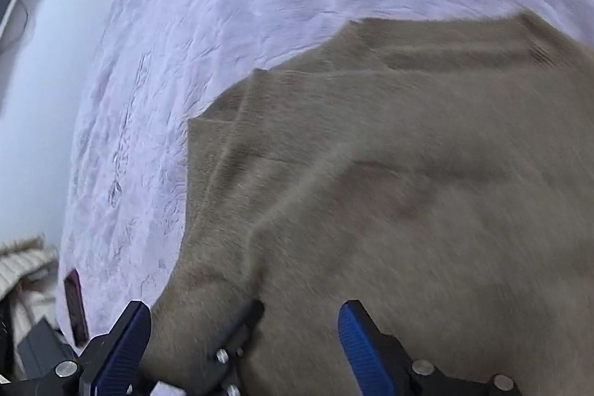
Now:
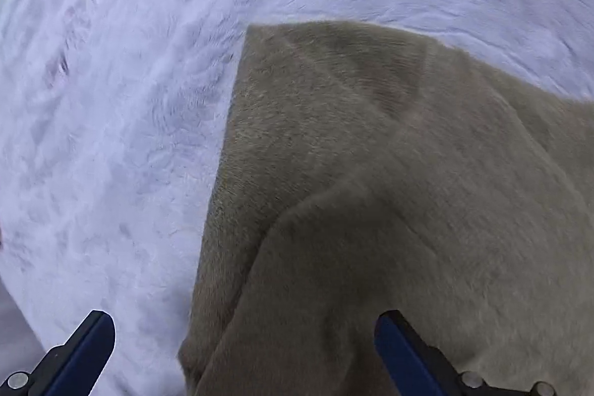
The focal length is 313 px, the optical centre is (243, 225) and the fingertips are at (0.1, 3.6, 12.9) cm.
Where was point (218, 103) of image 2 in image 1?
[187, 163]
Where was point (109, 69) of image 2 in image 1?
[141, 177]
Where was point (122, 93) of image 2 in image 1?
[149, 185]
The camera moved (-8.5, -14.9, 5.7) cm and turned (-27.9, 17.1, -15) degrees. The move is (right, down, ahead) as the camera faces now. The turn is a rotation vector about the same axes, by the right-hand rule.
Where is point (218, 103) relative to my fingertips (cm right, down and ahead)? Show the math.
Match in image 1: (187, 163)
Lens distortion: small
With the camera's turn undone = (187, 163) rotated by (27.9, -17.1, 15) degrees = (99, -86)
Disparity in y = -86 − 103 = -189 px
Pixels from centre = -86 − 225 = -311 px
Depth = (focal length × move down − pixels from centre × move ahead) / disparity = (313 × (-14.9) − (-311) × 5.7) / (-189) = (-4663.7 − (-1772.7)) / (-189) = -2891 / (-189) = 15.3 cm
Right of the camera ≈ -1.3 cm
Down from the camera ≈ -6.3 cm
Offset = (right, down, depth) − fingertips = (-1.3, -6.3, 15.3) − (0.1, 3.6, 12.9) = (-1.4, -9.9, 2.4) cm
Between the fingers? no
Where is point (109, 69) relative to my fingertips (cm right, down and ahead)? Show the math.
Match in image 1: (141, 177)
Lens distortion: too large to triangulate
Estimated depth ≈ 19.1 cm
Right of the camera ≈ -9.7 cm
Down from the camera ≈ -11.3 cm
Offset = (right, down, depth) − fingertips = (-9.7, -11.3, 19.1) − (0.1, 3.6, 12.9) = (-9.8, -14.9, 6.2) cm
Between the fingers? no
